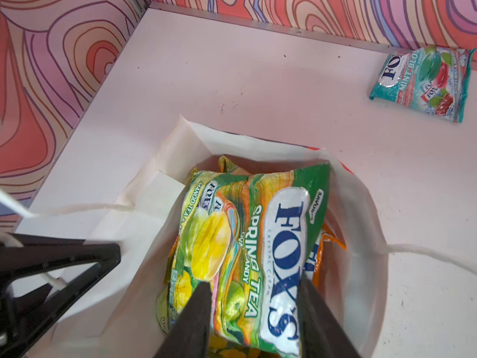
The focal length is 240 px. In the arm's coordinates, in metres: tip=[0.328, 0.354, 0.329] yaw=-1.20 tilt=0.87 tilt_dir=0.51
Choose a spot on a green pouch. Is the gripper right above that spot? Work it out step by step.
Green pouch: pixel (277, 224)
Spot straight below the gripper: (264, 281)
Gap right in the picture ≈ 0.010 m
Gap up in the picture ≈ 0.033 m
Picture right, in the arm's axes = (cos(yaw), sin(yaw)) = (cos(-1.20), sin(-1.20)) = (0.362, -0.932)
Picture up, in the arm's axes = (-sin(yaw), cos(yaw)) = (0.932, 0.362)
Move = gap right * picture right + gap up * picture up = 0.010 * (0.362, -0.932) + 0.033 * (0.932, 0.362) = (0.034, 0.003) m
New position = tip + move = (0.328, 0.354) + (0.034, 0.003) = (0.362, 0.357) m
Length of the move = sqrt(0.034^2 + 0.003^2) = 0.034 m
Lined up (within 0.02 m)? 0.034 >= 0.02, so no
